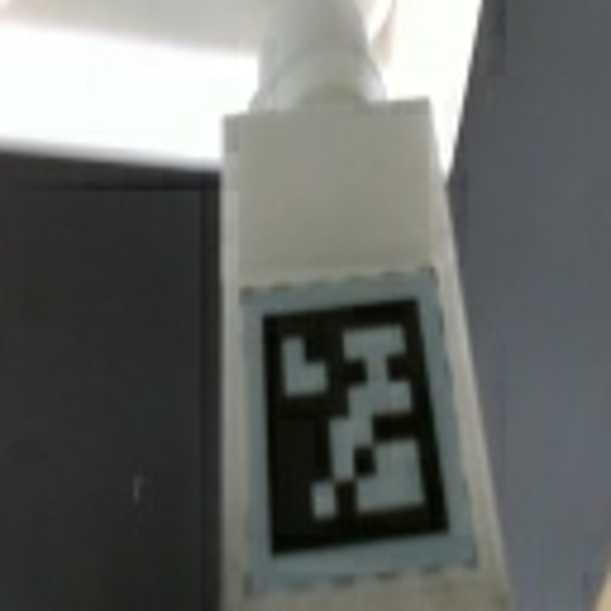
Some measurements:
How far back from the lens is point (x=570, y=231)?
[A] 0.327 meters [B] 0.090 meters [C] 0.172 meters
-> A
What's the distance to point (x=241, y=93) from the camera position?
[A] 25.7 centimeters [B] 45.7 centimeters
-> A
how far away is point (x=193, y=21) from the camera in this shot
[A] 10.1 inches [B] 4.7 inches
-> A
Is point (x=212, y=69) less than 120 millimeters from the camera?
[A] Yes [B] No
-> B
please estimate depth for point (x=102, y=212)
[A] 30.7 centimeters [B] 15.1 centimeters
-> A
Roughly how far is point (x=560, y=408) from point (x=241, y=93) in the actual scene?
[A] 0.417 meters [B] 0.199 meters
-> B
